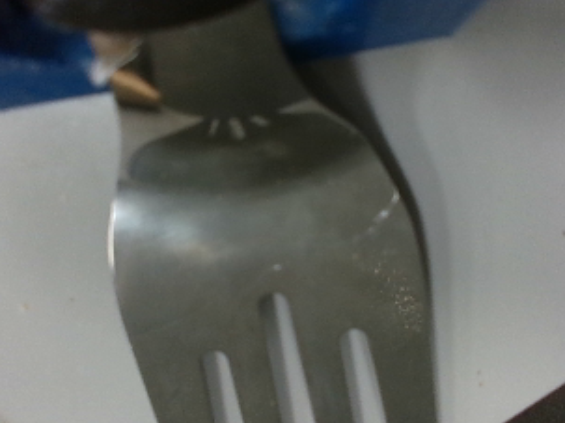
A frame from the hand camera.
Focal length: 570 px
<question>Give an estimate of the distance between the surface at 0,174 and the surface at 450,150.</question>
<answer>2.4 inches</answer>
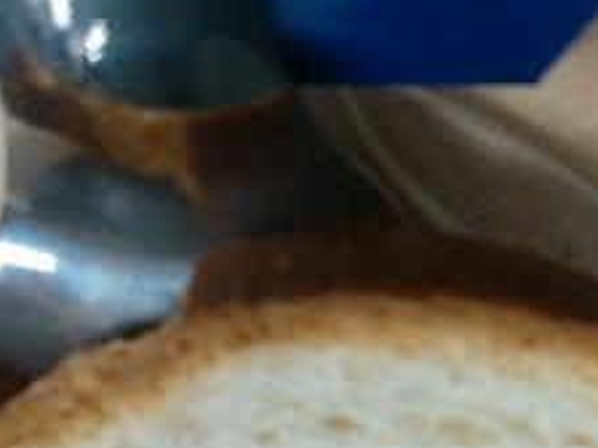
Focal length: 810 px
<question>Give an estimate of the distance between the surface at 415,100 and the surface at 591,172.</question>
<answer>1.2 inches</answer>
